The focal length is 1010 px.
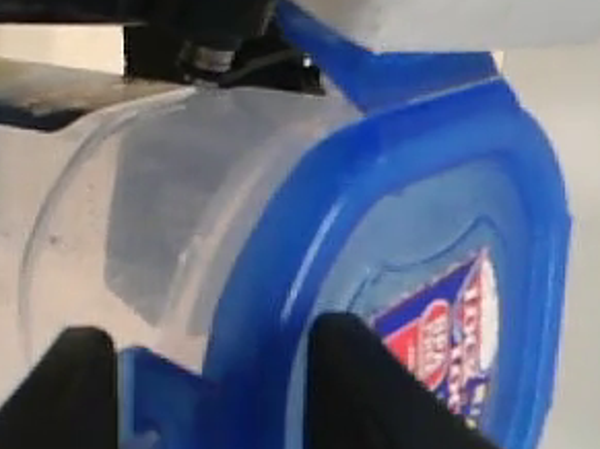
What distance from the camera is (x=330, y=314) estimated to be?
0.386 feet

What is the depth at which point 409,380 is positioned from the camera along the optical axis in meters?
0.101

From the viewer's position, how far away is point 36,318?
0.140 m

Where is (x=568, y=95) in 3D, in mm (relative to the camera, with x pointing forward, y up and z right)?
(550, 68, 138)

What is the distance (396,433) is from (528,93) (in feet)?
1.597

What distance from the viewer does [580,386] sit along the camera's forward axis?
538 mm

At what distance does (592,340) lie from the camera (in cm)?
53.6

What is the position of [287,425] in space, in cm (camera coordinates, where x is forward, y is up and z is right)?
(12.1, -2.3, -0.2)

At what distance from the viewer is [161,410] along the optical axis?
122 mm

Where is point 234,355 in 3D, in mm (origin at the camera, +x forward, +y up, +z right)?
(118, -15, -8)

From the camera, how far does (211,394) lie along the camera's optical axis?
0.118 meters

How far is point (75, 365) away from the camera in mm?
101

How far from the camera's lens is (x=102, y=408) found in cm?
10.5
